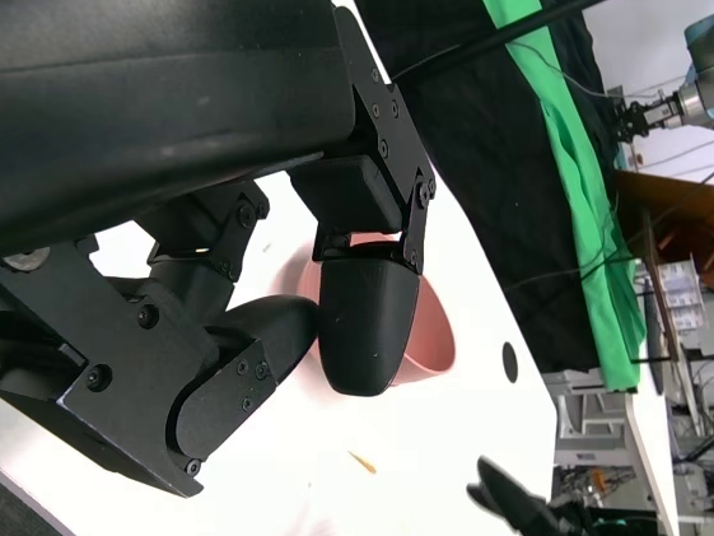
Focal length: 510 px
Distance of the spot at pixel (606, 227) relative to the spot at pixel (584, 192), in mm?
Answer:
172
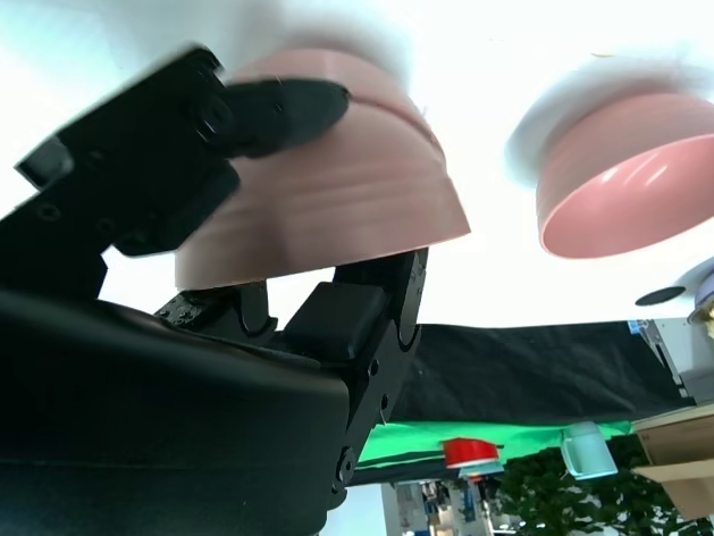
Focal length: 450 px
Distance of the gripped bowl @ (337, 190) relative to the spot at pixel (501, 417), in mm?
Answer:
738
